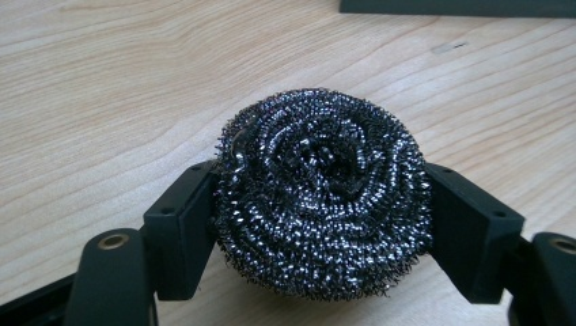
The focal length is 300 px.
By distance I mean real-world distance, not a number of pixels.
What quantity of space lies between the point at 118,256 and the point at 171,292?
0.017m

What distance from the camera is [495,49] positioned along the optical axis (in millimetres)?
160

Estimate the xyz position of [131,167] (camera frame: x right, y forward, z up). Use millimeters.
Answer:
(-72, 135, -2)

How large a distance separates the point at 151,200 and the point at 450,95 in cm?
15.3

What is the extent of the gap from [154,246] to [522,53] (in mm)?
199

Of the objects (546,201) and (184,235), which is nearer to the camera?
(184,235)

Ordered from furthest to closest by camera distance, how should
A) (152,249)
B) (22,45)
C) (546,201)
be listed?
(22,45), (546,201), (152,249)

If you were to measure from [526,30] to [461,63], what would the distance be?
4.7 cm

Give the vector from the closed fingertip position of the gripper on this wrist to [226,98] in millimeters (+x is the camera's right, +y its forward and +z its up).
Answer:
(-41, 34, 40)

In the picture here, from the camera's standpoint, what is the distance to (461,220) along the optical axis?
0.072 metres

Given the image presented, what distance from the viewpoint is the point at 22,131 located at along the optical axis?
0.140 metres

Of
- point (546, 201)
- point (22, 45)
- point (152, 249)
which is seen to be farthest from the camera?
point (22, 45)

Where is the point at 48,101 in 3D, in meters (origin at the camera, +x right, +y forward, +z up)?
(-0.119, 0.145, 0.031)

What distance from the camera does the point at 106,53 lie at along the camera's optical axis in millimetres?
155

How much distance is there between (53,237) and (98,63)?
0.088 m

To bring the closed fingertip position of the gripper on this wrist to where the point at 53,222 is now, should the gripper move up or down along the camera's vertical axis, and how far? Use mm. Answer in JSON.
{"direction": "down", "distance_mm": 18}

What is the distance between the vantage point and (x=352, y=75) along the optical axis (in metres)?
0.153

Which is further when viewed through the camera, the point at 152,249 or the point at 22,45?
the point at 22,45

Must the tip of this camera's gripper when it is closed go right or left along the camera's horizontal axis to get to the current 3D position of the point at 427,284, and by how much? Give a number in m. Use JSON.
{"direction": "right", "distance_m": 0.047}

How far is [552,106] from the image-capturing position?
0.149 metres

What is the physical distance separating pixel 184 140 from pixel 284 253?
91 millimetres

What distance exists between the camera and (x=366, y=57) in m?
0.157

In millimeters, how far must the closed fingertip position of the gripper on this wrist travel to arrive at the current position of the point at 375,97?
64

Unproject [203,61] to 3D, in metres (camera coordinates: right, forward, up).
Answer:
(-0.045, 0.154, 0.053)

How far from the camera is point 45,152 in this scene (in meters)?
0.136

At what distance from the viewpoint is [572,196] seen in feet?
0.438

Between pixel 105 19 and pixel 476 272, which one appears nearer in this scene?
pixel 476 272
